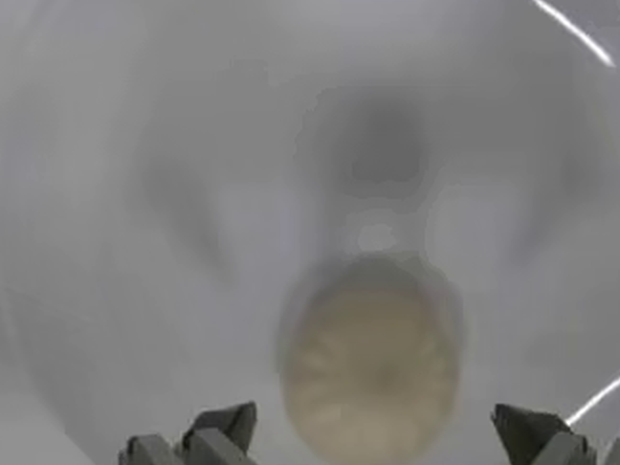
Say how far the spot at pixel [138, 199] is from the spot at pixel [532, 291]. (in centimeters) 19.0
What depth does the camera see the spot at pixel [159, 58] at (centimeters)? 29.0
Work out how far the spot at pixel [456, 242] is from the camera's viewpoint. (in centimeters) 29.7
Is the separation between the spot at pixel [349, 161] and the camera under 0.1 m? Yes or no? No
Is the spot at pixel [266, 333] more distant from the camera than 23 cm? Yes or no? Yes
